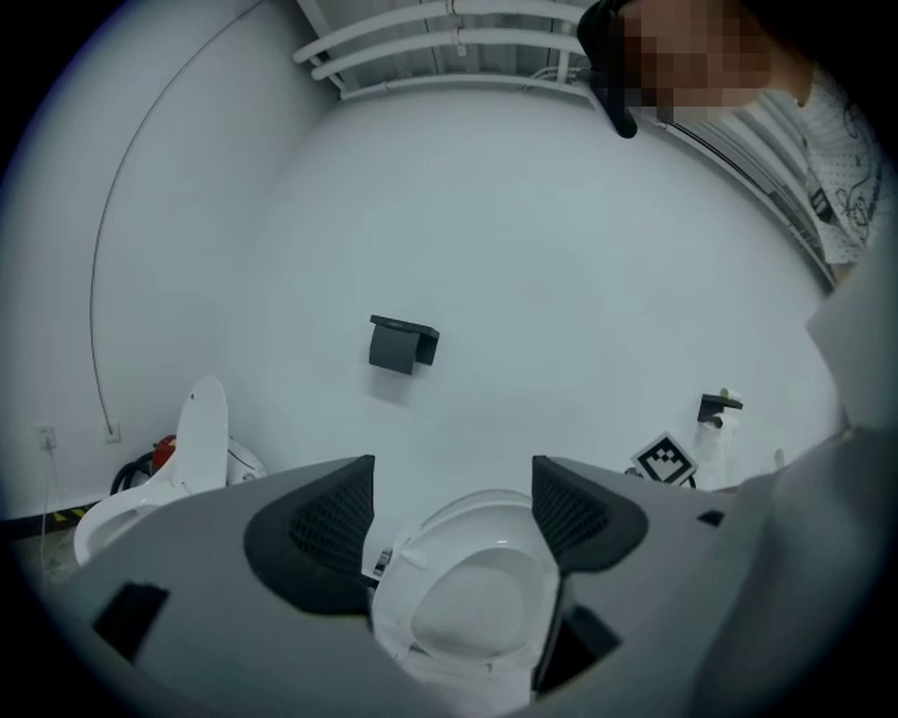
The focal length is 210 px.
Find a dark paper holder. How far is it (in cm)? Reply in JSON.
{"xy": [403, 344], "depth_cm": 52.0}
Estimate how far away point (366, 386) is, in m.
0.636
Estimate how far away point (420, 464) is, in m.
0.601
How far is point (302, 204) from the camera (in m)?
0.734
